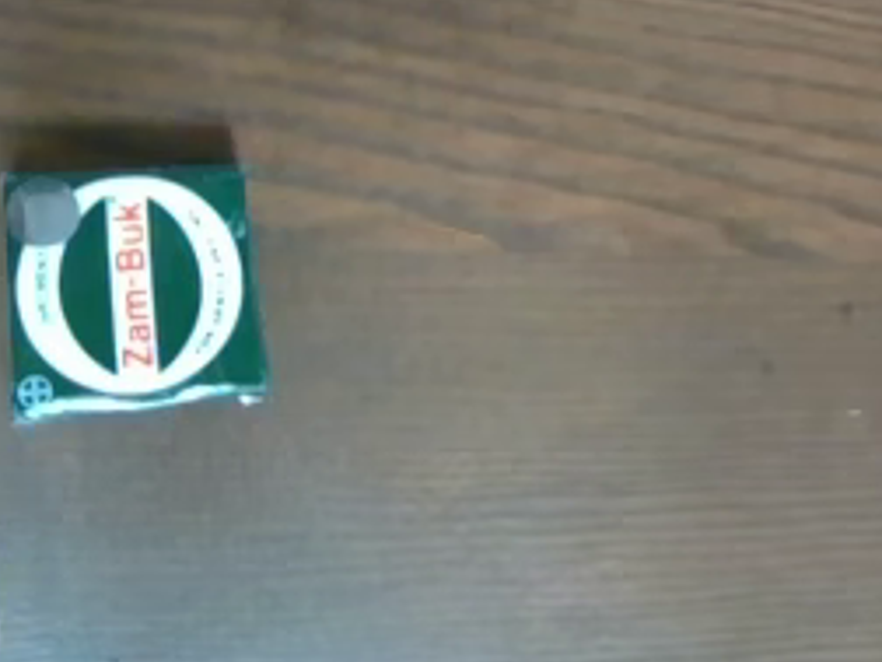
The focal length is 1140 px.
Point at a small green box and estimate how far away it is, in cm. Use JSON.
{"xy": [134, 288], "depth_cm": 29.4}
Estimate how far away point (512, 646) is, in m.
0.337
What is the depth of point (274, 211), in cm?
33.4
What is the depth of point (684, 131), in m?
0.385
